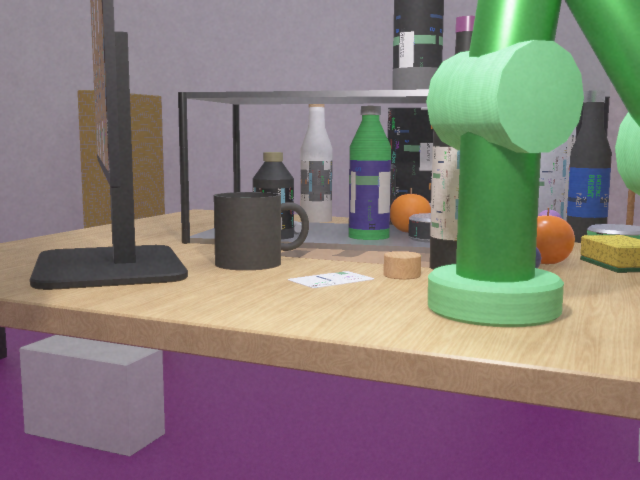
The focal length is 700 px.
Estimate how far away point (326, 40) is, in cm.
375.9
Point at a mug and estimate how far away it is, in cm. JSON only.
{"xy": [252, 230], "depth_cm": 84.6}
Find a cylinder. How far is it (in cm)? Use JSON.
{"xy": [402, 265], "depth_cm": 80.0}
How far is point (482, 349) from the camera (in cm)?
54.3
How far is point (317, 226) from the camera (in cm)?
119.3
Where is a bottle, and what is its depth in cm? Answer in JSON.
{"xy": [369, 179], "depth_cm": 103.0}
